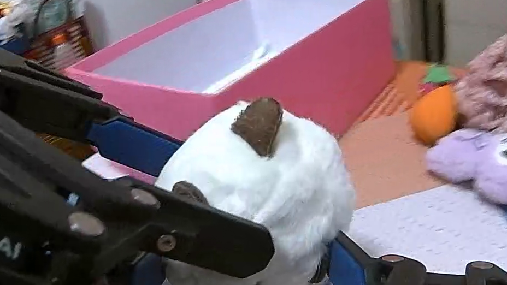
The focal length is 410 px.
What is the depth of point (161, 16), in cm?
156.0
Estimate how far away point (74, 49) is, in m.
1.124
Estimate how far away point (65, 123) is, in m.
0.158
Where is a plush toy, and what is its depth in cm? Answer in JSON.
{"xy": [278, 174], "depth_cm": 12.0}
